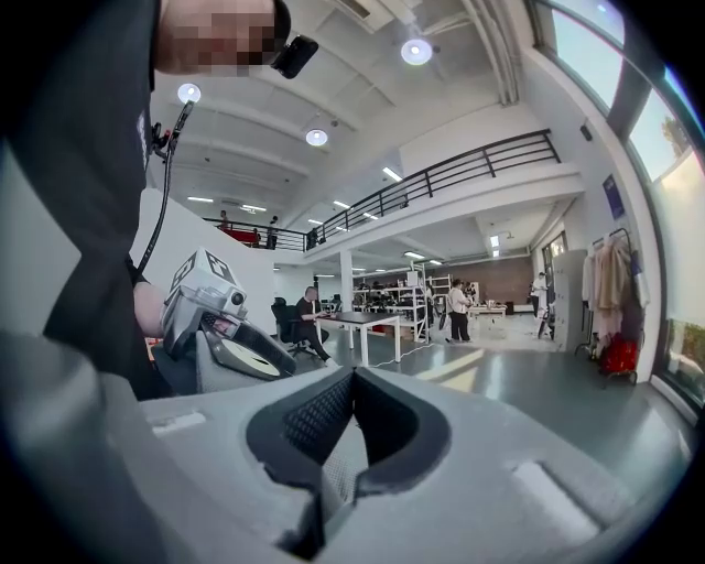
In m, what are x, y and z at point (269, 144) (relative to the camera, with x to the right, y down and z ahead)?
(-2.649, -4.170, 3.945)

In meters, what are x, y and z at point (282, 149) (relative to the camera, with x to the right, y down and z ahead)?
(-2.319, -4.173, 4.245)

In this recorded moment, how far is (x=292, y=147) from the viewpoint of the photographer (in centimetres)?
425.5

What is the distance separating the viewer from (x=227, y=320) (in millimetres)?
173

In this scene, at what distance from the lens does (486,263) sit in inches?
225.44

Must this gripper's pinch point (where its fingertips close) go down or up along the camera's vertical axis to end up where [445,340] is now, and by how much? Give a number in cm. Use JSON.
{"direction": "down", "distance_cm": 131.2}

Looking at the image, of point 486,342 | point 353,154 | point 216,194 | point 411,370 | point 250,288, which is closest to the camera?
point 411,370

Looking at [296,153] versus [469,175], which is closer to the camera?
[469,175]

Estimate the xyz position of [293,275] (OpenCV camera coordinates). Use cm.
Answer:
(-241.4, -15.4, 627.0)

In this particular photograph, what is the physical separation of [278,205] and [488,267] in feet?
30.635

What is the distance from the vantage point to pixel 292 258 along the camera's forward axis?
18.377 feet

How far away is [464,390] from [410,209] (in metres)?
3.022

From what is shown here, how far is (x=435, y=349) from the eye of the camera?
2565 millimetres

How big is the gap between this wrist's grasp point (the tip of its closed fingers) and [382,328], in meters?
4.254

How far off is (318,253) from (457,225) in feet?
13.561

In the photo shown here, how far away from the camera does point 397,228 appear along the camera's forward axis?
3326 mm

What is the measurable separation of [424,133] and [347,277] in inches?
160.95

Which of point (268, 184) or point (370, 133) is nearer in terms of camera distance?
point (370, 133)

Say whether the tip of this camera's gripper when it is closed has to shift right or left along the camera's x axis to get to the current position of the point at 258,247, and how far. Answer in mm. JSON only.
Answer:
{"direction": "left", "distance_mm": 3200}

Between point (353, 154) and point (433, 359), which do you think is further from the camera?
point (353, 154)

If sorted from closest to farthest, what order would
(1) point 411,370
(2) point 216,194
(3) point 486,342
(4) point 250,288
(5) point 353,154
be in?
(1) point 411,370 → (3) point 486,342 → (4) point 250,288 → (5) point 353,154 → (2) point 216,194

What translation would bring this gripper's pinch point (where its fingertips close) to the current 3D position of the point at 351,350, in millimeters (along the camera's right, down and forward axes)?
(-53, 1234, 2762)

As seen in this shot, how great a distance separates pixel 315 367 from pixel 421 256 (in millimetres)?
4513

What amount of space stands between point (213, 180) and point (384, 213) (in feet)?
20.080

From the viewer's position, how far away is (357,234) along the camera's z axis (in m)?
4.004

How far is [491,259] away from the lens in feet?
18.169

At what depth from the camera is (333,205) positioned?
6817 mm
